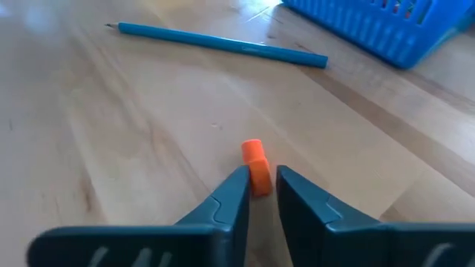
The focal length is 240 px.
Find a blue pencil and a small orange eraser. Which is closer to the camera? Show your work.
Blue pencil: pixel (223, 43), depth ≈ 16.7 cm
Small orange eraser: pixel (256, 165), depth ≈ 10.4 cm
Depths: 10.4 < 16.7
Closer to the camera: small orange eraser
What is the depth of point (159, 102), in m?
0.142
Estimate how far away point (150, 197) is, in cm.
10.8
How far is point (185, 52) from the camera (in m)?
0.169
